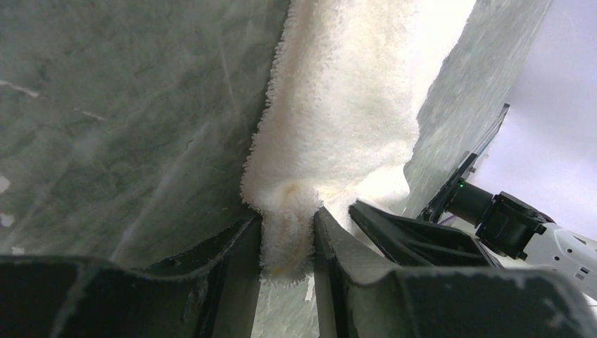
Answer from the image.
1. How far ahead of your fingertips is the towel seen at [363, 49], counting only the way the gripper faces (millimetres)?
About 32 millimeters.
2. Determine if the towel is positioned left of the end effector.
No.
